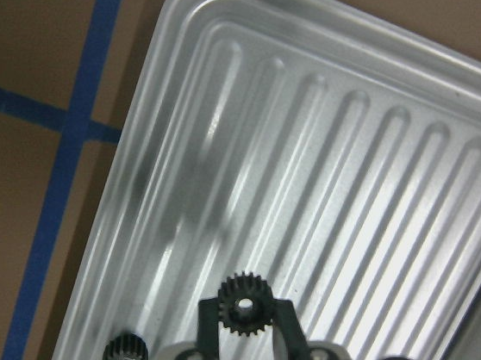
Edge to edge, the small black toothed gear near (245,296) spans 0.021 meters.
